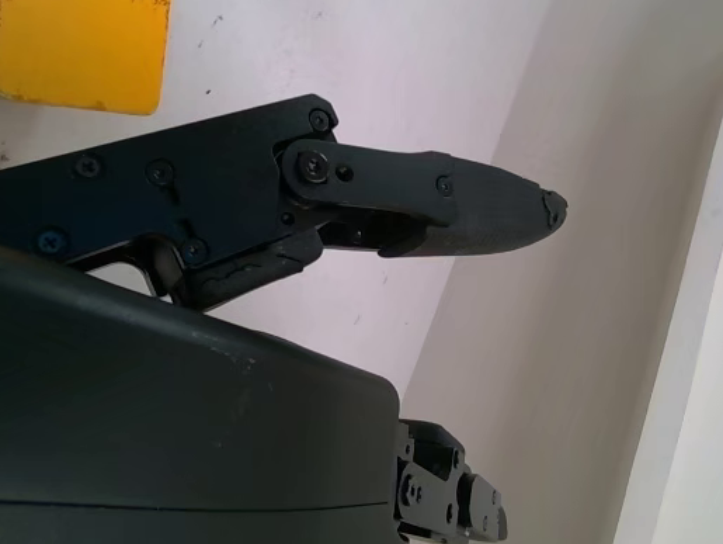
is pixel <650, 519> nearer to camera compared to pixel <629, 115>
Write 1 for yes and 0 for no.
Answer:
1
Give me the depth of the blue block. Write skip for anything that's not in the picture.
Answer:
skip
Let me know the depth of pixel <134, 13>.
Answer:
13.5 centimeters
